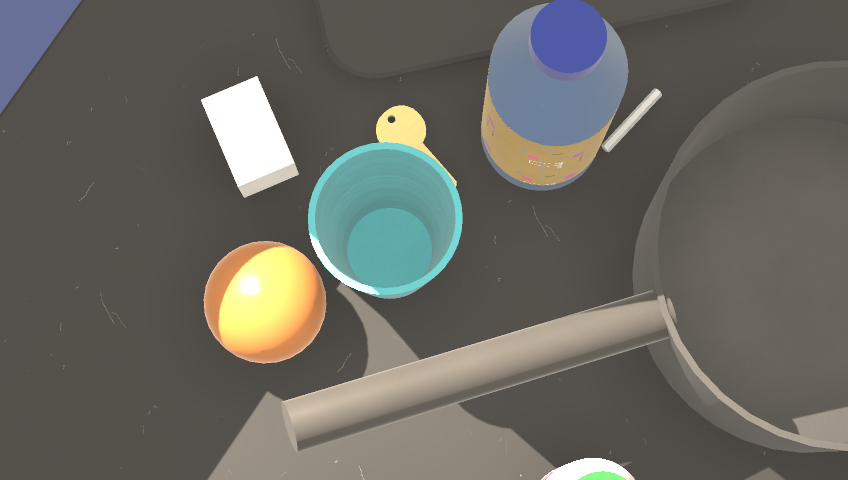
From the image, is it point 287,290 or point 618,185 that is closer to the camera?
point 287,290

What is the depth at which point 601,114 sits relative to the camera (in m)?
0.765

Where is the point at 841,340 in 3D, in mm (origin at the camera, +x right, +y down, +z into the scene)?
(199, 48, 879)

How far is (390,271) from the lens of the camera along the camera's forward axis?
884 millimetres

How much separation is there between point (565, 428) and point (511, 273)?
0.079 meters

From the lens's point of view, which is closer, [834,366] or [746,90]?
[746,90]

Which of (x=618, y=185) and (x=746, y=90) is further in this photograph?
(x=618, y=185)

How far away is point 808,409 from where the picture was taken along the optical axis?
0.874 meters

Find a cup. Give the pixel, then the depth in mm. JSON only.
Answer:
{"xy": [385, 219], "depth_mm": 888}

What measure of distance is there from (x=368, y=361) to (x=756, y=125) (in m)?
0.220

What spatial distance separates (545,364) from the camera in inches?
30.63

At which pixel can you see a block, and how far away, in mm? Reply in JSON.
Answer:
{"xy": [250, 137], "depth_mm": 866}

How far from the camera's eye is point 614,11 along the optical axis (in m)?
0.897

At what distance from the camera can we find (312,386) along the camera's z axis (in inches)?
34.64

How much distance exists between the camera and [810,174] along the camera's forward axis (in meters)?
0.891

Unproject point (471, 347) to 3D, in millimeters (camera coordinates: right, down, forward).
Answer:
(20, 45, 777)

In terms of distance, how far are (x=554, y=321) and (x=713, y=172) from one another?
0.493 ft

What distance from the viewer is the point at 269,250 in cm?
84.3

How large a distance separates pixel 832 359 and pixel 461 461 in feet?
0.601
